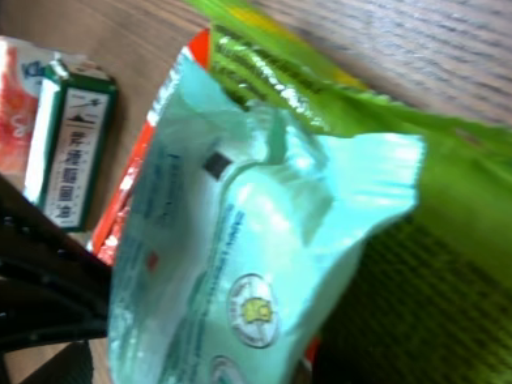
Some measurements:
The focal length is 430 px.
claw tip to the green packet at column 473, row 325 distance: 2.1 inches.
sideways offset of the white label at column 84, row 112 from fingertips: Left by 2.5 inches.
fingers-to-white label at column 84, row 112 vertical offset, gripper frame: Up by 0.9 inches.
